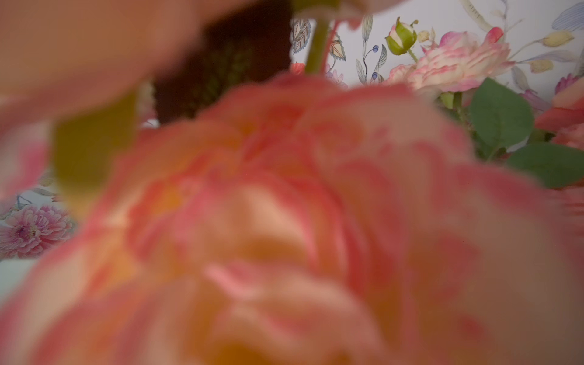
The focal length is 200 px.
What's the camera-distance offset of point (409, 35) beyond point (491, 145), in centimetres? Roughly is fine. Number only. 16
What's the camera-distance offset of point (384, 67) beyond point (307, 304), in centimetres? Roughly is fine. Number only. 36
What's the camera-distance offset of point (60, 217) beyond point (460, 88), in centimetres? Roughly is fine. Number only. 32
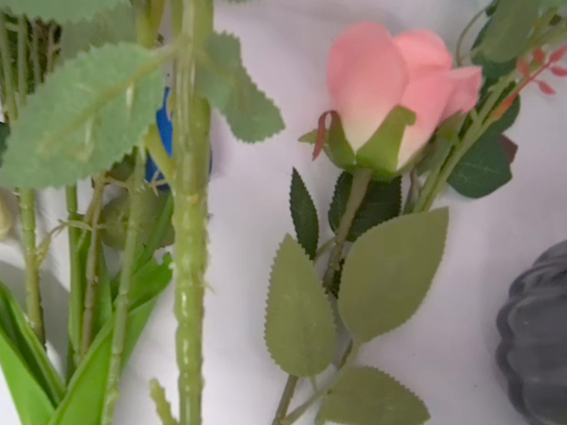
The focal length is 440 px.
What's the camera-distance offset of point (551, 107) beyond point (499, 8), in centimetres? Roughly is fine. Number only. 5
